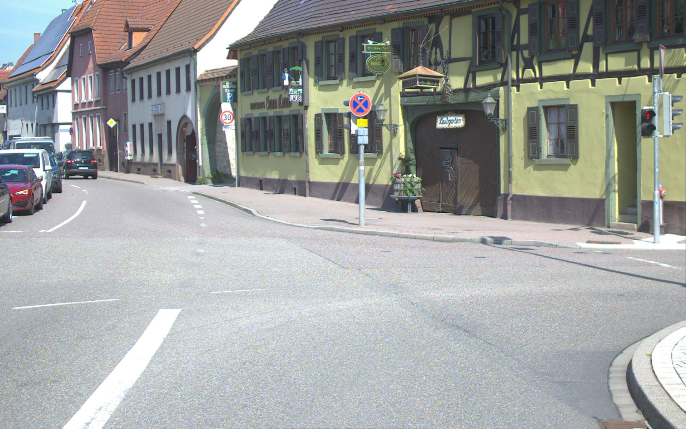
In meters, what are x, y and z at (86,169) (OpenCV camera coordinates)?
(-13.92, -2.20, 66.94)

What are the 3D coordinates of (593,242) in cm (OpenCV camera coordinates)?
(567, 72, 2749)

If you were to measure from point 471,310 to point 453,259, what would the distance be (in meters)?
8.19

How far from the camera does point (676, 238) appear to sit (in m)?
28.5

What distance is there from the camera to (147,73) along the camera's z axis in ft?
232

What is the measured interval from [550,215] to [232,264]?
14.0 m

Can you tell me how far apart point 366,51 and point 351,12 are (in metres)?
2.12

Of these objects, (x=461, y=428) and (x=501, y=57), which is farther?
(x=501, y=57)

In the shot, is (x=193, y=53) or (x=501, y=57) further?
(x=193, y=53)

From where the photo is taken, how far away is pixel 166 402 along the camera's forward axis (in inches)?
346

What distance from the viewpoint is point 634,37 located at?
30162 mm

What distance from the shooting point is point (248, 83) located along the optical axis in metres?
52.6

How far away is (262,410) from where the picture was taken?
8.38 meters

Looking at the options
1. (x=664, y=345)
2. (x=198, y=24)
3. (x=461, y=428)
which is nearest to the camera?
(x=461, y=428)

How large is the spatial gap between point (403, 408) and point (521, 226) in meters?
23.7

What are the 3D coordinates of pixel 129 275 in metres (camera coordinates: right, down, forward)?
(-3.26, 1.00, 18.85)

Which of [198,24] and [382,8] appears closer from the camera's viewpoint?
[382,8]

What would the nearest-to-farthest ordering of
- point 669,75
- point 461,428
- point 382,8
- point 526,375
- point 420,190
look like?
point 461,428
point 526,375
point 669,75
point 420,190
point 382,8

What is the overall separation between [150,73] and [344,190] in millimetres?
30021

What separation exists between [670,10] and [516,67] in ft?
19.1

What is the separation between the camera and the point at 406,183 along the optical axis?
37.7 meters

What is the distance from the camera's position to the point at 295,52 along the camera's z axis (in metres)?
46.3

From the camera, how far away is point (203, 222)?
34.5 m
